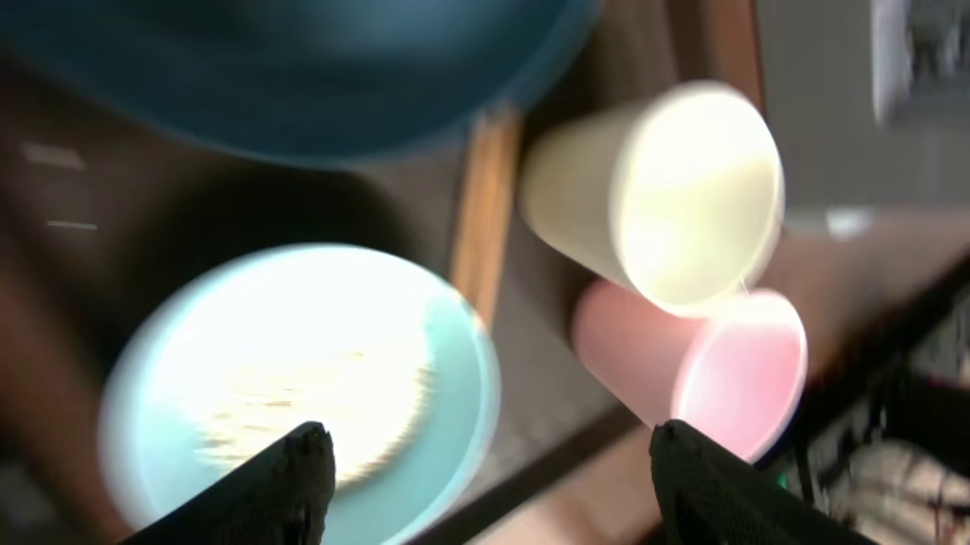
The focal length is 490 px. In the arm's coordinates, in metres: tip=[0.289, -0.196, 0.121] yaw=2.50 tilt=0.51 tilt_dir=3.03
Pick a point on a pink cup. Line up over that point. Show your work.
Pink cup: pixel (719, 377)
Spot straight below the gripper: (364, 308)
Offset right in the image ≈ 0.146 m
Offset up in the image ≈ -0.037 m
Image right, in the arm's axes = (cos(yaw), sin(yaw)) = (cos(2.50), sin(2.50)) = (-0.801, 0.598)
Image up, in the arm's axes = (-sin(yaw), cos(yaw)) = (-0.598, -0.801)
Move = offset right × image right + offset up × image up = 0.146 × (-0.801, 0.598) + (-0.037) × (-0.598, -0.801) = (-0.095, 0.117) m
New position = tip + move = (0.289, -0.196) + (-0.095, 0.117) = (0.194, -0.079) m
Distance to move = √((-0.095)² + 0.117²) = 0.151 m
Lined up to begin with (within 0.02 m)? 0.151 ≥ 0.02, so no
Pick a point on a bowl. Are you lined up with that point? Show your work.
Bowl: pixel (308, 295)
Spot straight below the gripper: (364, 308)
Offset right in the image ≈ -0.020 m
Offset up in the image ≈ 0.007 m
Image right, in the arm's axes = (cos(yaw), sin(yaw)) = (cos(2.50), sin(2.50)) = (-0.801, 0.598)
Image up, in the arm's axes = (-sin(yaw), cos(yaw)) = (-0.598, -0.801)
Move = offset right × image right + offset up × image up = -0.020 × (-0.801, 0.598) + 0.007 × (-0.598, -0.801) = (0.012, -0.018) m
New position = tip + move = (0.289, -0.196) + (0.012, -0.018) = (0.301, -0.214) m
Distance to move = √(0.012² + (-0.018)²) = 0.022 m
Lined up (within 0.02 m)? 0.022 ≥ 0.02, so no
